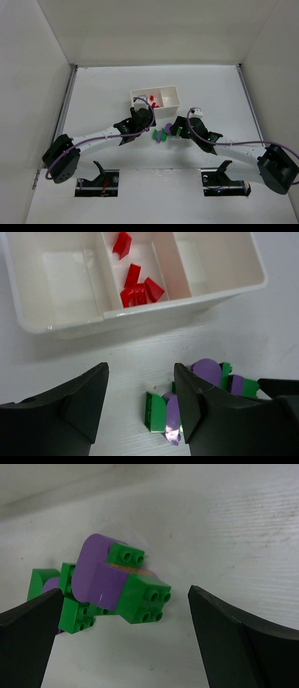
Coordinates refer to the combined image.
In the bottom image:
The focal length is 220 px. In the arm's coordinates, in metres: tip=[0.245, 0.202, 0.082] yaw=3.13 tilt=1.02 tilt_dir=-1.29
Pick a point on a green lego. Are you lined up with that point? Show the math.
Green lego: at (146, 598)
Going straight down, the gripper lands at: (131, 590)
Gap right in the image ~ 0.010 m
Gap up in the image ~ -0.005 m
Image right, in the arm's axes = (cos(yaw), sin(yaw)) = (cos(3.13), sin(3.13)) = (-1.000, 0.012)
Image up, in the arm's axes = (-sin(yaw), cos(yaw)) = (-0.012, -1.000)
Move = gap right * image right + gap up * image up = 0.010 * (-1.000, 0.012) + (-0.005) * (-0.012, -1.000) = (-0.010, 0.005) m
Target = tip + move = (0.245, 0.202) + (-0.010, 0.005) = (0.235, 0.207) m
Distance to move = sqrt((-0.010)**2 + 0.005**2) = 0.011 m
Lined up (within 0.02 m)? 0.011 < 0.02, so yes
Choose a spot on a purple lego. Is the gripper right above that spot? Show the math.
Purple lego: at (99, 575)
Going straight down, the gripper lands at: (131, 590)
Gap right in the image ~ -0.023 m
Gap up in the image ~ 0.012 m
Image right, in the arm's axes = (cos(yaw), sin(yaw)) = (cos(3.13), sin(3.13)) = (-1.000, 0.012)
Image up, in the arm's axes = (-sin(yaw), cos(yaw)) = (-0.012, -1.000)
Move = gap right * image right + gap up * image up = -0.023 * (-1.000, 0.012) + 0.012 * (-0.012, -1.000) = (0.023, -0.012) m
Target = tip + move = (0.245, 0.202) + (0.023, -0.012) = (0.268, 0.190) m
Distance to move = sqrt(0.023**2 + (-0.012)**2) = 0.026 m
Lined up (within 0.02 m)? 0.026 >= 0.02, so no
